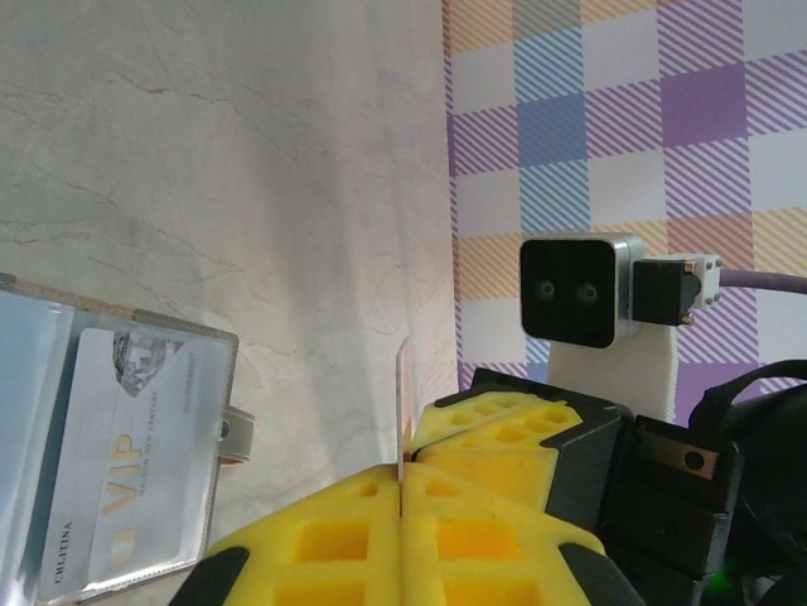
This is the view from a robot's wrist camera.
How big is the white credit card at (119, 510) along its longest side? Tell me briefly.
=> My estimate is 8.5 cm.
